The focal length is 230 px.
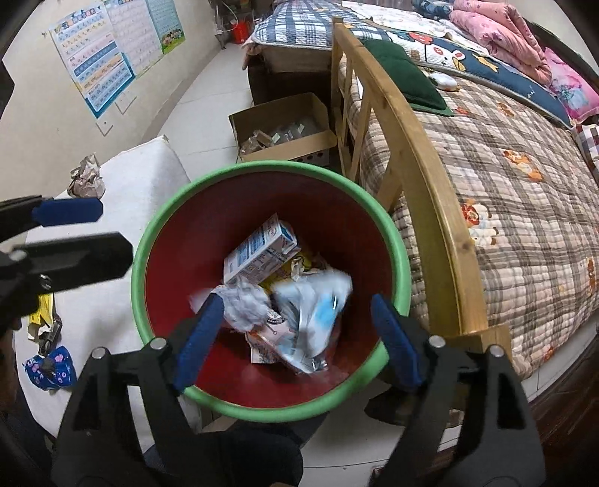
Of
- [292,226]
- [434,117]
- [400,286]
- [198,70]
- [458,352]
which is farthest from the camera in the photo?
[198,70]

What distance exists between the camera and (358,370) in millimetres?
130

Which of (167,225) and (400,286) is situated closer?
(400,286)

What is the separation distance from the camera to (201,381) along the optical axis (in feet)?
0.522

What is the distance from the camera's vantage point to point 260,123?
2.300 ft

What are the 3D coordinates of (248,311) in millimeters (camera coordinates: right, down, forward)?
(-54, 82, 237)

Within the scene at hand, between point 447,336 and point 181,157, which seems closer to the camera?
point 447,336

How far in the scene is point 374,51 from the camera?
1.374 feet

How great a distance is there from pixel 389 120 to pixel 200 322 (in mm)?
238

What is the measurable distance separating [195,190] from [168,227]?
4.9cm

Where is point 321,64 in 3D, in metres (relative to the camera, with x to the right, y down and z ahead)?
(0.076, -0.549, 0.591)

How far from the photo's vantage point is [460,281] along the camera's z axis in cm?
11.0

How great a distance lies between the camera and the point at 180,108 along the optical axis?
1203 millimetres

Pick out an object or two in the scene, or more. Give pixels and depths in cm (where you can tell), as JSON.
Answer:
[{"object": "white-and-blue carton", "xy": [262, 251], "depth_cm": 27.1}, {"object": "yellow packet", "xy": [41, 318]}, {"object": "blue patterned scrap", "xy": [49, 367]}, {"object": "blurred pale-blue wrapper", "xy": [318, 300]}, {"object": "crumpled paper ball", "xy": [86, 180]}]

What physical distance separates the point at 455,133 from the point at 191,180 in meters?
0.928

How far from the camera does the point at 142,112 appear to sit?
0.929 meters

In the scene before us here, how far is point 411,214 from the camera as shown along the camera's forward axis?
0.579ft

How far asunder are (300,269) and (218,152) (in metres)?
0.855
